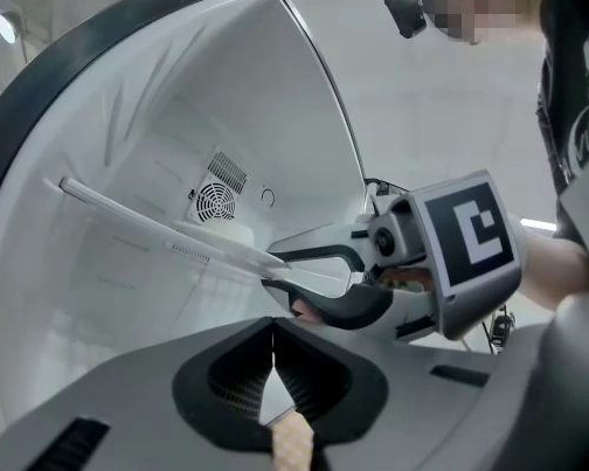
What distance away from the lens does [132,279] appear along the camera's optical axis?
0.19 m

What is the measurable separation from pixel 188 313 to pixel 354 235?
30.2 cm

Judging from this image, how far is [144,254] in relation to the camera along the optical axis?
200mm

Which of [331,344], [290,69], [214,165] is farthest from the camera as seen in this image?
[214,165]

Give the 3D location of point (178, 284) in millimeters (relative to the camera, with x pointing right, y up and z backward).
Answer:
(-192, -84, -250)

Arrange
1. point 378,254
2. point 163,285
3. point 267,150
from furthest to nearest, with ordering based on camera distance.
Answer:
point 267,150, point 163,285, point 378,254

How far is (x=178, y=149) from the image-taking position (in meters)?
0.22

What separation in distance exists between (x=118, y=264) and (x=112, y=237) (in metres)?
0.04

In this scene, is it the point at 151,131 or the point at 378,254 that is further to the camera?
the point at 151,131

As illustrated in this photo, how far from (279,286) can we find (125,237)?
0.22 metres

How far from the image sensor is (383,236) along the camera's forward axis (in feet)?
0.34

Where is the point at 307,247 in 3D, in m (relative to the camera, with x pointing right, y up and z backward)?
(0.012, -0.010, -0.158)

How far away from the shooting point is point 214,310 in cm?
31.7

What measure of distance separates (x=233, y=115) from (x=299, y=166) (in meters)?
0.16

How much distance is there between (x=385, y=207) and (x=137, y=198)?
11.40 inches

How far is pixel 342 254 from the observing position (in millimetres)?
158

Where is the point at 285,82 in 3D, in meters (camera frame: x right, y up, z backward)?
(-0.005, 0.198, -0.186)

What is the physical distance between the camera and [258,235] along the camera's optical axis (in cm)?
40.2

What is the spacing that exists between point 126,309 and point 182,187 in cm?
20.7

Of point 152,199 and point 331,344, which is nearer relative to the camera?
point 331,344

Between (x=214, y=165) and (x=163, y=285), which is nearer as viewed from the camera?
(x=163, y=285)

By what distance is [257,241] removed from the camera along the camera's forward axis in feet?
1.32

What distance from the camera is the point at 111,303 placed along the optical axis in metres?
0.16
